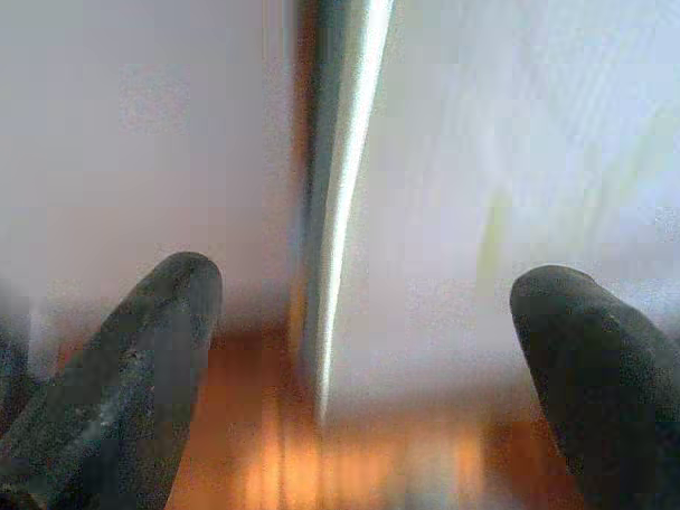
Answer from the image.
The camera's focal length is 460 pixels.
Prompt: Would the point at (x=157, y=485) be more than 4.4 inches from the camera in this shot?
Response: no

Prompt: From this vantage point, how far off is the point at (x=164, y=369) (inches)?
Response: The point at (x=164, y=369) sits about 2.7 inches away.

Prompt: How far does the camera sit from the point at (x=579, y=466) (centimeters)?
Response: Close to 7.7 centimeters.

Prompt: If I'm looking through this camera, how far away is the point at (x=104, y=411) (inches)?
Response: About 2.2 inches from the camera.

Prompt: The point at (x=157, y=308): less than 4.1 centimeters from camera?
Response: no

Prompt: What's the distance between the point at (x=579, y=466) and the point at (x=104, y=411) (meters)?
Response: Close to 0.076 meters.

